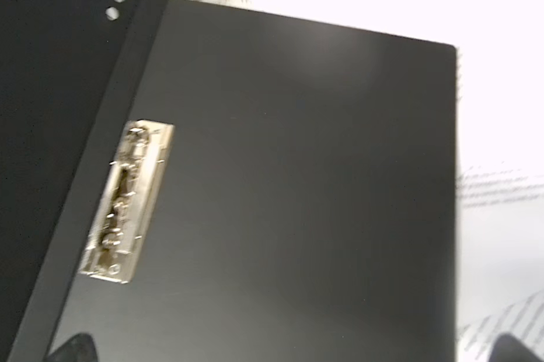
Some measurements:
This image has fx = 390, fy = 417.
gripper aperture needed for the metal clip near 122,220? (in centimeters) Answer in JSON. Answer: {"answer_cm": 3.4}
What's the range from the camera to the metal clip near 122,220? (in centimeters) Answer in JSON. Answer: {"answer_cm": 24.5}
